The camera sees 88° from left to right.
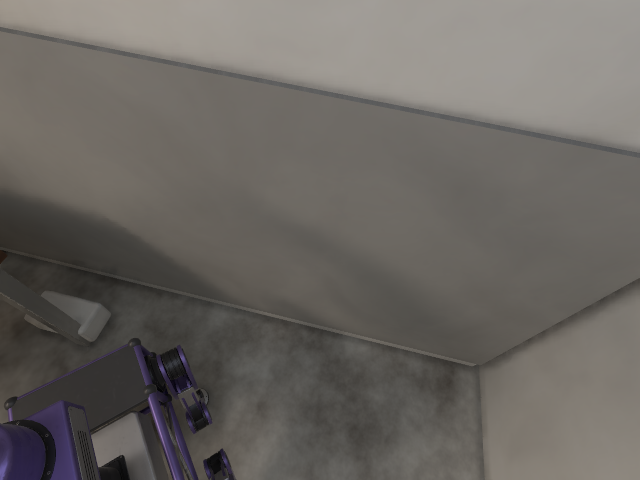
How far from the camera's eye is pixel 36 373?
4.644 ft

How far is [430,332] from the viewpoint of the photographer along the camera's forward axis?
133.5 centimetres

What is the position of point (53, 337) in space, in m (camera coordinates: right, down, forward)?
(-1.206, 0.441, 1.504)

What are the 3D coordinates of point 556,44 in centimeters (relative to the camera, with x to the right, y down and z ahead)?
(34.5, -28.5, 48.4)

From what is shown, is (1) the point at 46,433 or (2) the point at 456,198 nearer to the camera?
(1) the point at 46,433

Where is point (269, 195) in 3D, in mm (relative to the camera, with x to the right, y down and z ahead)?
(-133, -117, 877)

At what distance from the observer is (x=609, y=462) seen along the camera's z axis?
815mm

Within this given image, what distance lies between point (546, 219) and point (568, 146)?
197 millimetres

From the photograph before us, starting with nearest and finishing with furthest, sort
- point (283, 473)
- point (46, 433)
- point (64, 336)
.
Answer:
1. point (46, 433)
2. point (283, 473)
3. point (64, 336)

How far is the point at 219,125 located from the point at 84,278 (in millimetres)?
1428

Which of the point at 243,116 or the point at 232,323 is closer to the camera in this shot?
the point at 243,116

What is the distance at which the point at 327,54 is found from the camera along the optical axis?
1.864ft

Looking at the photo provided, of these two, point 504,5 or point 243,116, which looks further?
point 243,116

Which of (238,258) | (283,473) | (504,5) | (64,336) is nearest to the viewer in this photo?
(504,5)

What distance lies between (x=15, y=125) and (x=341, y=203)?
886 millimetres

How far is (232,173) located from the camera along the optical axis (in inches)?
33.09

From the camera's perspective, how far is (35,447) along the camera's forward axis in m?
0.512

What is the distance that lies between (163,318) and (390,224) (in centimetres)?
125.3

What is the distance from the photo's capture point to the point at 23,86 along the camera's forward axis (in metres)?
0.762

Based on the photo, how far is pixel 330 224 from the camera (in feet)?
3.012

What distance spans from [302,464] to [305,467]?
0.015 metres

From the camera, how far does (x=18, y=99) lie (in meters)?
0.800

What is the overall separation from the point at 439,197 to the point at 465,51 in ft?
1.011
